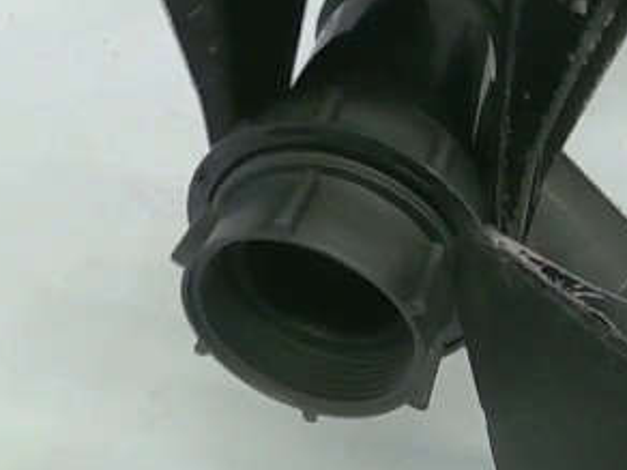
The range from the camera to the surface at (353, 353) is eighteen centimetres.
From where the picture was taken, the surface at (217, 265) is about eighteen centimetres away.
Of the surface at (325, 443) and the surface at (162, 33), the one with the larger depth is the surface at (162, 33).
